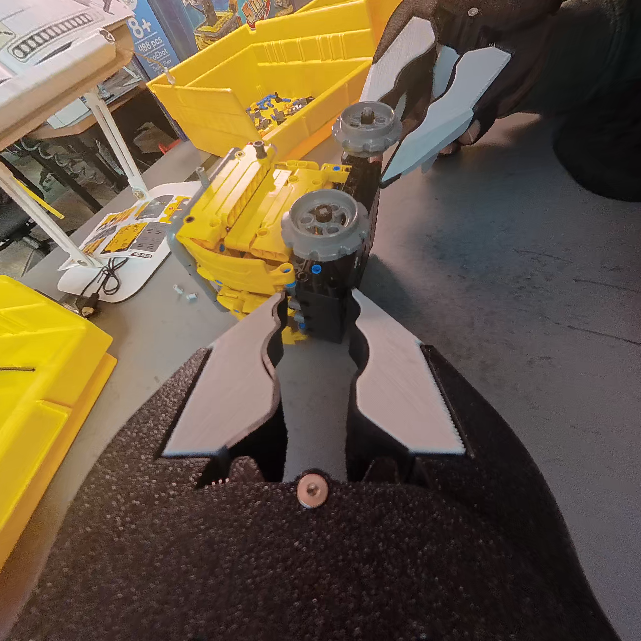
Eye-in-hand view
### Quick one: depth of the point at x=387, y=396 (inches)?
3.0 in

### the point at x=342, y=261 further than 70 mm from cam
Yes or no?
yes

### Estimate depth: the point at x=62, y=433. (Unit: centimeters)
20.3 cm

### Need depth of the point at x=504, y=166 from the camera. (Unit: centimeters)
25.0 cm

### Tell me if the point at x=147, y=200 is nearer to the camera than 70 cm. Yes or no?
yes

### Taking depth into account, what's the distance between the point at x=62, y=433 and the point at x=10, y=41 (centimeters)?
32.1 cm

